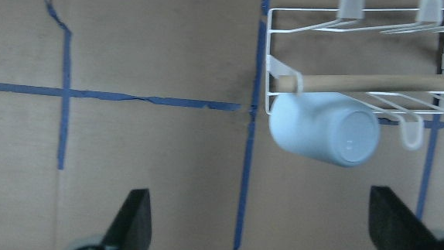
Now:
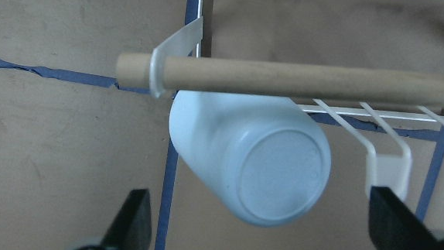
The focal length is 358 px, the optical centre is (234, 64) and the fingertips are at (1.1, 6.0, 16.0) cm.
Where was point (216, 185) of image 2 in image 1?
[321, 145]
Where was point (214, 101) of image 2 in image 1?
[308, 101]
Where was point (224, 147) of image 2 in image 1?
[326, 122]
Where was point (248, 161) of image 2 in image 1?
[340, 129]
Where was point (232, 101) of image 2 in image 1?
[321, 100]
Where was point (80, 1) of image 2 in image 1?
[183, 50]
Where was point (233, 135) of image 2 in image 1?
[329, 116]
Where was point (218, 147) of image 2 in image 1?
[320, 124]
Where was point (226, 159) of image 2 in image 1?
[328, 129]
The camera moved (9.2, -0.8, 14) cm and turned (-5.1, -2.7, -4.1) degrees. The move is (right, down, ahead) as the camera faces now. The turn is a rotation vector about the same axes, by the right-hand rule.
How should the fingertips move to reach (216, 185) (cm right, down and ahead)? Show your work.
Same point in image 1: (321, 145)
Lens distortion: small
Corrected for the turn = (321, 145) rotated by (5.1, 2.7, 4.1) degrees = (333, 119)
Parallax in x = 333 - 216 = 117 px
Pixels from centre = 333 - 234 = 99 px
Depth = (focal length * move right - pixels from centre * move ahead) / parallax = (358 * 9.2 - 99 * 14) / 117 = (3293.6 - 1386) / 117 = 1907.6 / 117 = 16.3 cm
Right of the camera = (x - centre x) * depth / focal length = (216 - 234) * 16.3 / 358 = -0.8 cm
Down from the camera = (y - centre y) * depth / focal length = (185 - 64) * 16.3 / 358 = 5.5 cm
From the fingertips = (right, down, depth) - fingertips = (-0.8, 5.5, 16.3) - (1.1, 6.0, 16.0) = (-1.9, -0.5, 0.3) cm
Between the fingers? yes
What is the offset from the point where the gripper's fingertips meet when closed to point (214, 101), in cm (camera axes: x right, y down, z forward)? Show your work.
Same point in image 1: (308, 101)
Lens distortion: small
Corrected for the turn = (308, 101) rotated by (5.1, 2.7, 4.1) degrees = (324, 75)
Parallax in x = 324 - 214 = 110 px
Pixels from centre = 324 - 234 = 90 px
Depth = (focal length * move right - pixels from centre * move ahead) / parallax = (358 * 9.2 - 90 * 14) / 110 = (3293.6 - 1260) / 110 = 2033.6 / 110 = 18.5 cm
Right of the camera = (x - centre x) * depth / focal length = (214 - 234) * 18.5 / 358 = -1.0 cm
Down from the camera = (y - centre y) * depth / focal length = (101 - 64) * 18.5 / 358 = 1.9 cm
From the fingertips = (right, down, depth) - fingertips = (-1.0, 1.9, 18.5) - (1.1, 6.0, 16.0) = (-2.1, -4.1, 2.5) cm
Between the fingers? no
